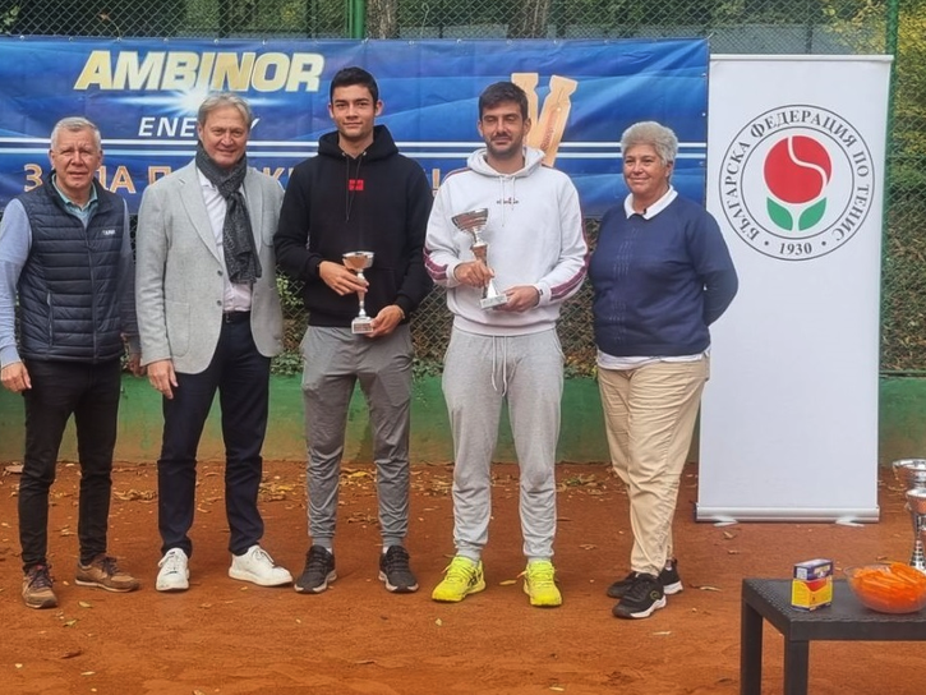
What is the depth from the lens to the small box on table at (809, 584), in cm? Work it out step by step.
Opposite edges: (812, 559), (812, 610)
Actual size across the view ≈ 14.3 cm
Size in the image = 610 − 559 = 51 px
Focal length ≈ 1330 px
Distance = focal length × actual size ÷ size in the image = 1330 × 14.3 ÷ 51 = 372.9 cm
